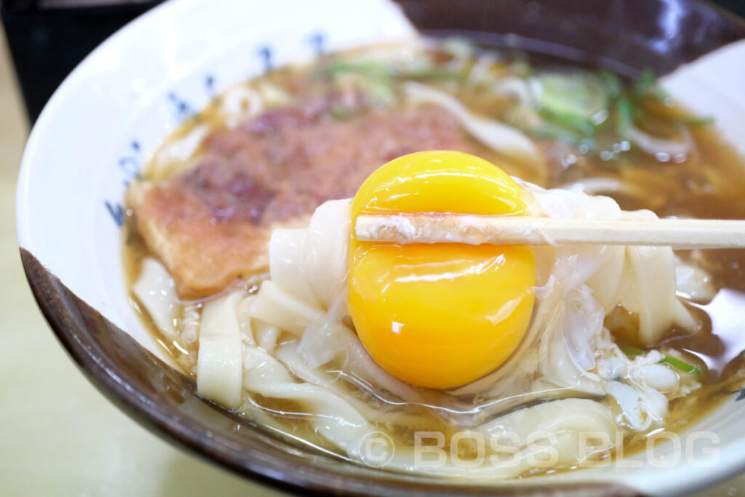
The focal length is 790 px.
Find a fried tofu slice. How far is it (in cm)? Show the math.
Pixel: (272, 185)
Edges: (147, 244), (439, 107)
Size in pixels = √((439 - 147)² + (244 - 107)²) = 323 px
True size ≈ 7.6 cm
Depth = focal length · true size / size in pixels = 790 · 7.6 / 323 = 18.6 cm
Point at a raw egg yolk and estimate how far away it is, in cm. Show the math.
Pixel: (439, 281)
Edges: (439, 151), (441, 388)
Size in pixels = √((441 - 439)² + (388 - 151)²) = 237 px
True size ≈ 3.9 cm
Depth = focal length · true size / size in pixels = 790 · 3.9 / 237 = 13.0 cm
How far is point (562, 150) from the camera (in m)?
0.206
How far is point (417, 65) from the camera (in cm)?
23.7
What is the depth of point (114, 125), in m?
0.179
